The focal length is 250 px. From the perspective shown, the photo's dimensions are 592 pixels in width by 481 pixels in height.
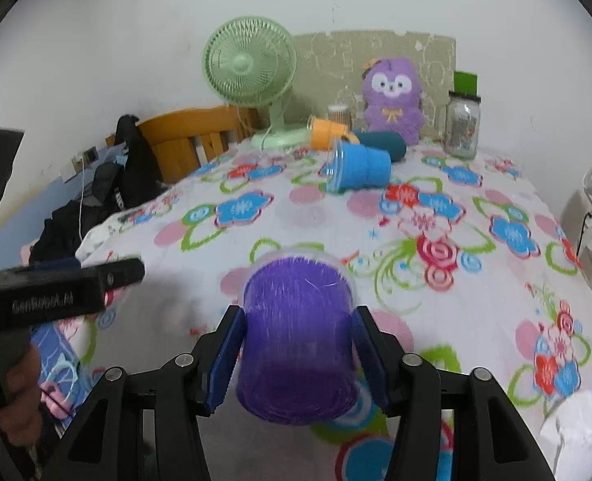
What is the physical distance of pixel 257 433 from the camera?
0.393 feet

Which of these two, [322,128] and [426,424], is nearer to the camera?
[426,424]

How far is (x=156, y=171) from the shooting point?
37.67 inches

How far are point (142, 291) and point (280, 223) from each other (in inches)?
7.12

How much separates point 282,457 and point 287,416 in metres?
0.058

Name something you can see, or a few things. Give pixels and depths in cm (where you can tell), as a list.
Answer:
- orange cup [326, 132]: 46.0 cm
- purple plastic cup [298, 336]: 9.5 cm
- fuzzy purple plush toy [393, 101]: 45.1 cm
- green slatted desk fan [249, 67]: 41.1 cm
- blue cup [359, 168]: 30.6 cm
- glass jar [461, 126]

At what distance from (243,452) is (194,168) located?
0.969m

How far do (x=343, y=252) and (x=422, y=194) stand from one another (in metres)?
0.168

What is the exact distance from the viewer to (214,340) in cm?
8.7

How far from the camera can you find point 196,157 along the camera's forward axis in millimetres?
885

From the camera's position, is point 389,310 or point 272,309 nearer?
point 272,309

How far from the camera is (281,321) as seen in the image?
10.2cm

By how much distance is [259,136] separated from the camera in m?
0.600

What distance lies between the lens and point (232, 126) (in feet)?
2.342

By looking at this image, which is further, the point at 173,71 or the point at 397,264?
the point at 173,71

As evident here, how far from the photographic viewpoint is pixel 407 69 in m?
0.433

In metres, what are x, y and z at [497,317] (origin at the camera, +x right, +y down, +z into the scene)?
(0.170, 0.063, 0.151)

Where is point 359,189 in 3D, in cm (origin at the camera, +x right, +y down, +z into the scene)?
(9.0, -7.2, 34.1)
